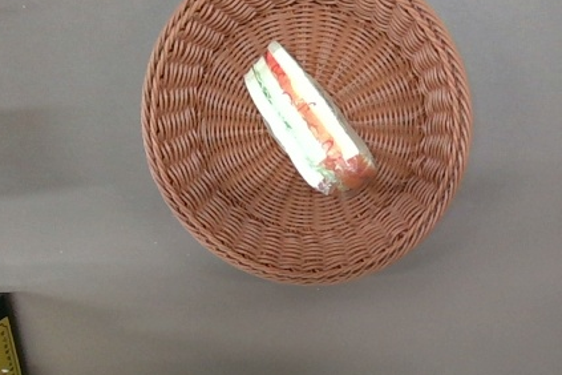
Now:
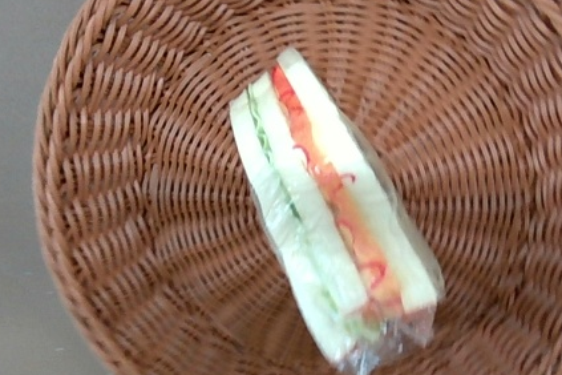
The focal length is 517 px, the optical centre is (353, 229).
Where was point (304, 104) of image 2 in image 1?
[285, 70]
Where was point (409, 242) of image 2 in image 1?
[344, 129]
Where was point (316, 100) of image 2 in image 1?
[291, 67]
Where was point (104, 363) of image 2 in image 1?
[191, 232]
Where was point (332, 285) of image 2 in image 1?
[309, 153]
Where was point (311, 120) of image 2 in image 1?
[289, 78]
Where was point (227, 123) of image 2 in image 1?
[243, 87]
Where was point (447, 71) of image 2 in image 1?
[363, 42]
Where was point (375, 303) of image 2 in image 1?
[330, 158]
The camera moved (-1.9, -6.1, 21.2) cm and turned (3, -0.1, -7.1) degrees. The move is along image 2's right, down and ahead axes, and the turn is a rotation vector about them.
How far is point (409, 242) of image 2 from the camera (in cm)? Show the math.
Match in image 1: (344, 129)
Lens distortion: small
With the camera's turn undone = (344, 129) rotated by (-3, 0.1, 7.1) degrees = (356, 156)
Parallax in y = 156 − 242 = -86 px
Pixels from centre = 156 − 229 = -73 px
Depth = (focal length × move down − pixels from centre × move ahead) ÷ parallax = (517 × (-6.1) − (-73) × 21.2) ÷ (-86) = (-3153.7 − (-1547.6)) ÷ (-86) = -1606.1 ÷ (-86) = 18.7 cm
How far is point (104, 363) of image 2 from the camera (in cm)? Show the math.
Match in image 1: (191, 232)
Lens distortion: small
With the camera's turn undone = (191, 232) rotated by (-3, 0.1, 7.1) degrees = (191, 239)
Parallax in y = 239 − 363 = -124 px
Pixels from centre = 239 − 229 = 10 px
Depth = (focal length × move down − pixels from centre × move ahead) ÷ parallax = (517 × (-6.1) − 10 × 21.2) ÷ (-124) = (-3153.7 − 212) ÷ (-124) = -3365.7 ÷ (-124) = 27.1 cm
